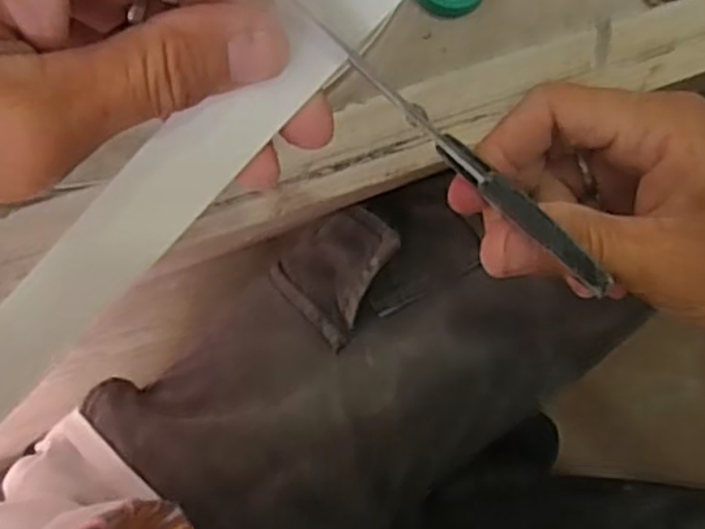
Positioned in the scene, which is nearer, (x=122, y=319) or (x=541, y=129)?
(x=541, y=129)

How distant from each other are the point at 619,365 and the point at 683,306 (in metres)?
0.502

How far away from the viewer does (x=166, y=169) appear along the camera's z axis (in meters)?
0.191

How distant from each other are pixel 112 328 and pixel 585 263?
57.3 cm

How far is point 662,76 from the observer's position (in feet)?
1.051

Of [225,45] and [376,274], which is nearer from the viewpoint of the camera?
[225,45]

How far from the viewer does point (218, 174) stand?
0.640ft

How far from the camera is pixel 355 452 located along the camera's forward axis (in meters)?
0.379

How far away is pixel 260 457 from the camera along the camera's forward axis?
1.277 feet

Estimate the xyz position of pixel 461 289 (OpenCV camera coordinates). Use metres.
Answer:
(0.052, 0.011, 0.349)

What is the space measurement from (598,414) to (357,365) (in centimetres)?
41.6

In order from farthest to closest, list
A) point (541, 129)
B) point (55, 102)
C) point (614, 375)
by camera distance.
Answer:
point (614, 375) → point (541, 129) → point (55, 102)

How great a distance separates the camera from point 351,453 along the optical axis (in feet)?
1.245

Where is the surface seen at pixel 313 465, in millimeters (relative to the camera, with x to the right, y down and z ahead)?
(-17, 98, 384)

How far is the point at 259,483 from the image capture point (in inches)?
15.49

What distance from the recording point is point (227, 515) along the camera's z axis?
0.406 meters

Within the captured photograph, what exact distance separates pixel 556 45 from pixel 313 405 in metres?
0.205

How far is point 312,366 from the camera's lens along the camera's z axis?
0.375 m

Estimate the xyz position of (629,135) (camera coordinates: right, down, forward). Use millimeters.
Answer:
(86, -40, 219)

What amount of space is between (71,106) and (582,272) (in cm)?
13.6

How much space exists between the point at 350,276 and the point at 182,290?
1.233 feet

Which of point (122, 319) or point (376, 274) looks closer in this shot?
point (376, 274)

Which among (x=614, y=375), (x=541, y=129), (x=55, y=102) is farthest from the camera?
(x=614, y=375)
